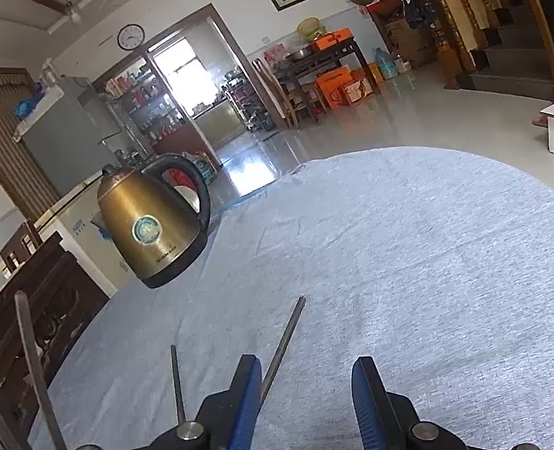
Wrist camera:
Say the depth of point x=247, y=317.
Approx. 0.38 m.
Say the depth of point x=552, y=118.
Approx. 1.14 m.
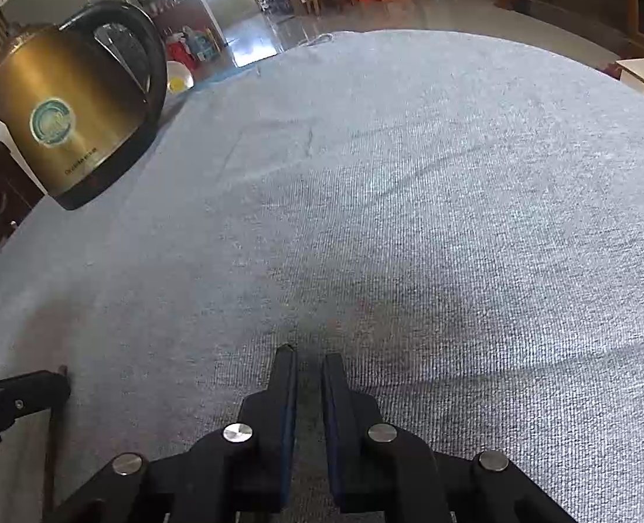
Say the depth of point x=157, y=339.
Approx. 0.17 m.
Say the depth of point x=94, y=74.
Approx. 0.29 m.
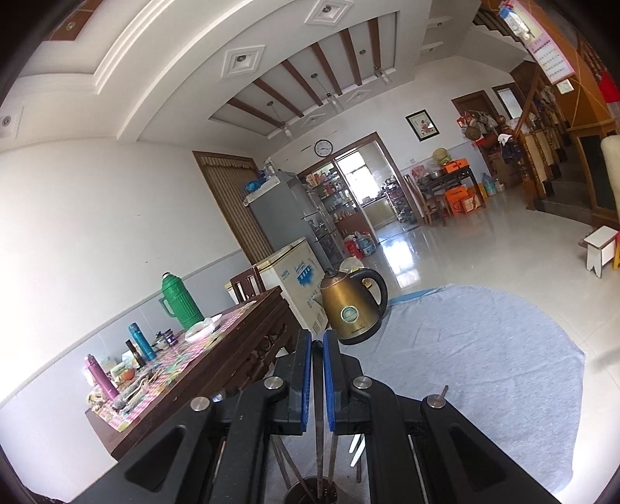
Say the depth of point x=276, y=401.
Approx. 0.08 m.
Say the depth of point x=209, y=292.
Approx. 2.04 m.
